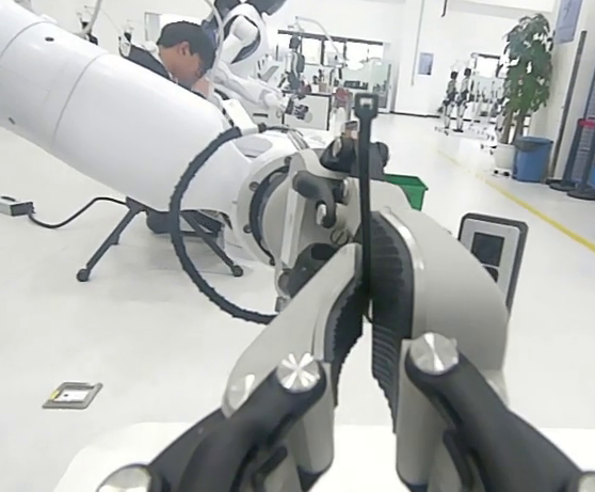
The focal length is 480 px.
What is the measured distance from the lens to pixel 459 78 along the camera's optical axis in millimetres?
6402

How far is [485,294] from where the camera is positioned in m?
0.097

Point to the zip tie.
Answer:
[366, 173]

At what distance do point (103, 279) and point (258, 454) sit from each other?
7.958 feet

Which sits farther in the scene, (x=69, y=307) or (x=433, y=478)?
(x=69, y=307)

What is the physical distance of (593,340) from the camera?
195.3 cm

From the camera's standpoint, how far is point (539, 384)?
164.6 cm

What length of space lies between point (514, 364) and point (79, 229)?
2417 mm

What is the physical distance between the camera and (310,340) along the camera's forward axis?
0.313 ft

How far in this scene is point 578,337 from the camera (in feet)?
6.504

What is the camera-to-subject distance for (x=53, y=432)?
1.436m

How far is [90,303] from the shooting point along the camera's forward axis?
212.6cm

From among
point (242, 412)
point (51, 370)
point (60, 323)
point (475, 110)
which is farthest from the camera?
point (475, 110)

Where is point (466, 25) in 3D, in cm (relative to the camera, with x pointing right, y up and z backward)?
(244.8, 314.8, -643.0)

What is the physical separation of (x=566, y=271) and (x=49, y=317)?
2.680 m

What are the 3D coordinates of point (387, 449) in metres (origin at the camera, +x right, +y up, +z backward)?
(0.088, -0.191, -0.439)

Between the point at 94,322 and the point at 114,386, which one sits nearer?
the point at 114,386
